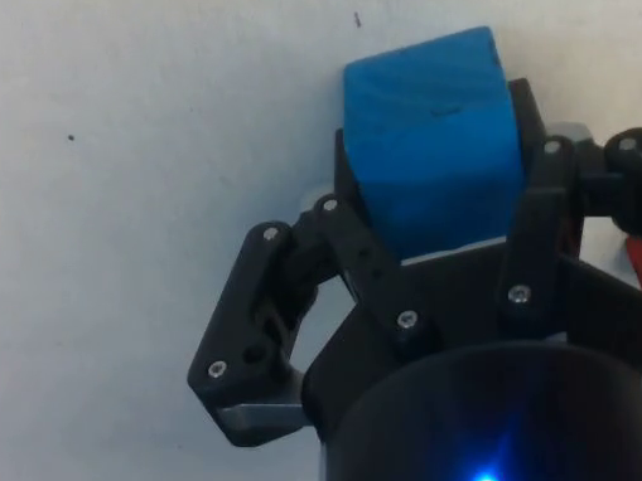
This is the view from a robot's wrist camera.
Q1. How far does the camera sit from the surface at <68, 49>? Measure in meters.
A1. 0.261 meters.

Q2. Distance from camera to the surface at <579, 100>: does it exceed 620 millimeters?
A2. No.

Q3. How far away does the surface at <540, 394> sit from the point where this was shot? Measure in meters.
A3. 0.111 meters.

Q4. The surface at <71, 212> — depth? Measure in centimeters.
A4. 30.6 centimeters.

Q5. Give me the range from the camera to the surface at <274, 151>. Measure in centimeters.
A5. 28.2 centimeters.

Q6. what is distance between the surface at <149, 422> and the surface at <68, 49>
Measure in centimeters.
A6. 20.5 centimeters.

